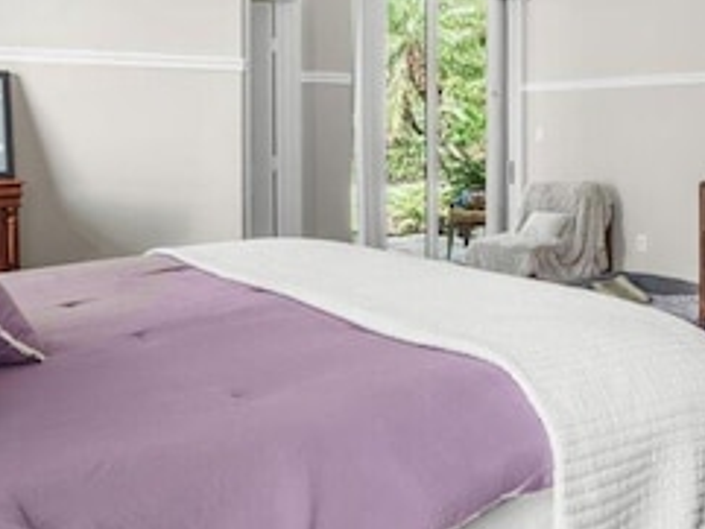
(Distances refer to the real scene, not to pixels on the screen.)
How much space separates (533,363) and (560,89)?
15.8ft

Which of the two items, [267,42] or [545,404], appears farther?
[267,42]

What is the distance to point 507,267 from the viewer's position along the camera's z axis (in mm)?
5260

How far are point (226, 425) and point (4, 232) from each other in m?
2.98

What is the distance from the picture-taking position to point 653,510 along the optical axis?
54.5 inches

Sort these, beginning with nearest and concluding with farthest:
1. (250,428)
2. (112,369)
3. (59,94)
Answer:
(250,428) < (112,369) < (59,94)

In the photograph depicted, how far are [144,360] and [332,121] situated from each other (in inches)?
159

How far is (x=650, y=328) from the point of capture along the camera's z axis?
1567mm

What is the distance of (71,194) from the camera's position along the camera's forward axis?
430 centimetres

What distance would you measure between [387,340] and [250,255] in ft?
3.41

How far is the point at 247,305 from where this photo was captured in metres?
2.01

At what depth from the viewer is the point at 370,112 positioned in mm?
5746

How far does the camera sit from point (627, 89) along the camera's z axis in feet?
17.2

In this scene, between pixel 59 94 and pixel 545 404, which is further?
pixel 59 94

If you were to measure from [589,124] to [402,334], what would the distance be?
14.5 ft

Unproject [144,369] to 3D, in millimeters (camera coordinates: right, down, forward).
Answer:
(-319, 161, 1567)

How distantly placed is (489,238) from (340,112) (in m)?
1.28

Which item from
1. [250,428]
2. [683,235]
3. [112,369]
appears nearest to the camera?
[250,428]

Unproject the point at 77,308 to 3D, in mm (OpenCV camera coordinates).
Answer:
(-574, 77, 2114)

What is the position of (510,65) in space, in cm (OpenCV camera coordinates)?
(120, -152, 616)

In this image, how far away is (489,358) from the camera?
4.65ft

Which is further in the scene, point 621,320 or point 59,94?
point 59,94

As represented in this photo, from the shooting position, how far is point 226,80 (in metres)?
4.55
